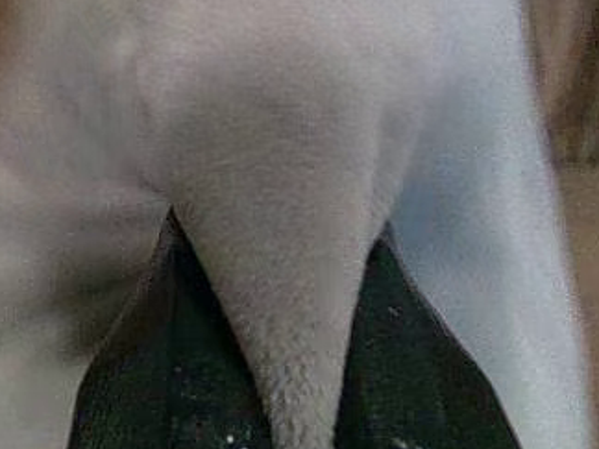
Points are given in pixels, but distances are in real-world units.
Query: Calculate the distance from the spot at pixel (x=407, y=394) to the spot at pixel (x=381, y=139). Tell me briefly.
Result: About 2.3 cm.
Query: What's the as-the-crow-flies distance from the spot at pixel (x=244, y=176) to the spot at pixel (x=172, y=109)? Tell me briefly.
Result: About 1.1 cm.
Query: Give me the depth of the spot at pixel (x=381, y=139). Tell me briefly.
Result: Close to 7.1 cm.
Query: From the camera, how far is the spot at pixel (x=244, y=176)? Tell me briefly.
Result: It's roughly 6.7 cm from the lens.
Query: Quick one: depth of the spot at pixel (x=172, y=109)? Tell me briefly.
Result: I'd estimate 7.1 cm.
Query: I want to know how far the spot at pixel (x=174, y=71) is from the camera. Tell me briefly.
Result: Depth: 7.2 cm.
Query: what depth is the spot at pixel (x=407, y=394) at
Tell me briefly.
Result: Close to 6.3 cm.
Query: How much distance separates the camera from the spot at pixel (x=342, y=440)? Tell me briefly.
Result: The camera is 6.3 cm from the spot at pixel (x=342, y=440).
